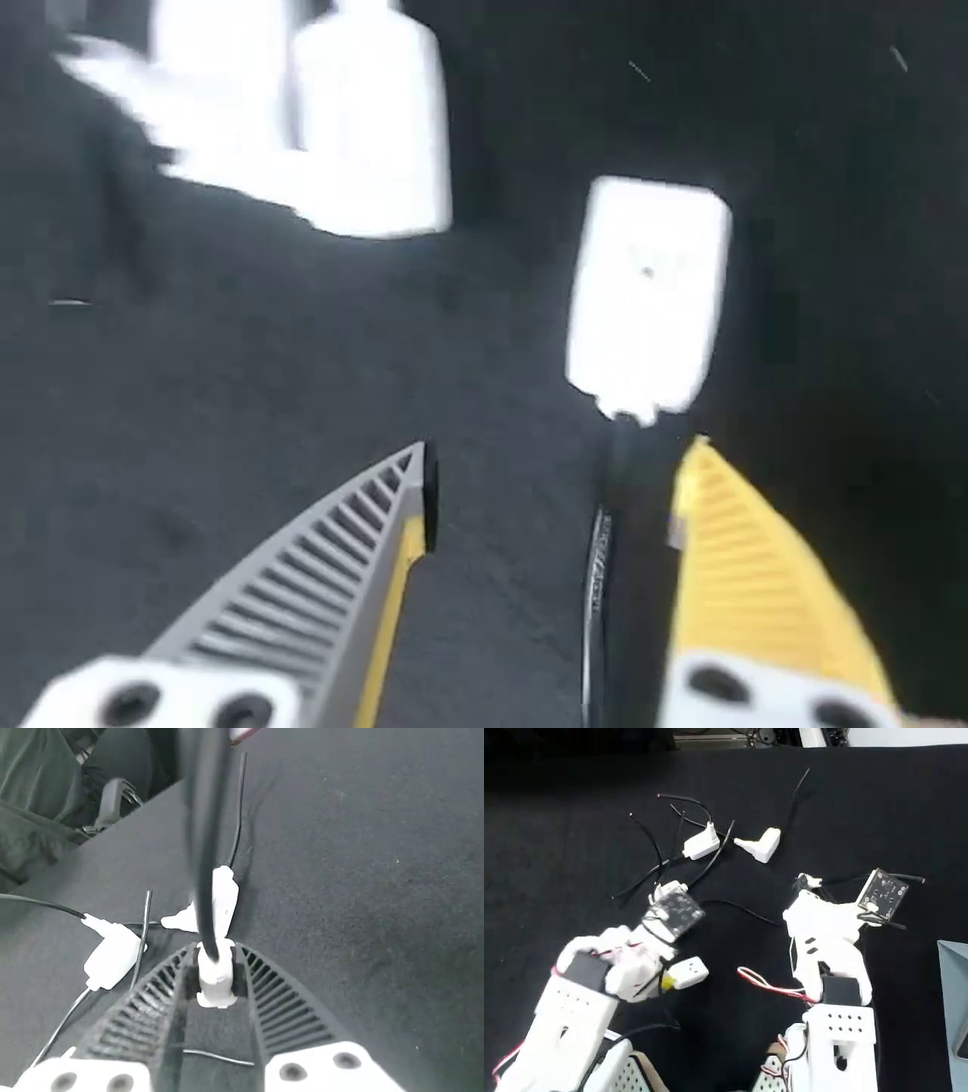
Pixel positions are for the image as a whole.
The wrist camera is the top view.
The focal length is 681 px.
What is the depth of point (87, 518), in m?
0.209
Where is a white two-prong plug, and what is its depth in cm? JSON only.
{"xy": [650, 296], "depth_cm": 16.2}
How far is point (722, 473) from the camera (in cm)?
12.2
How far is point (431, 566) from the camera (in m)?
0.192
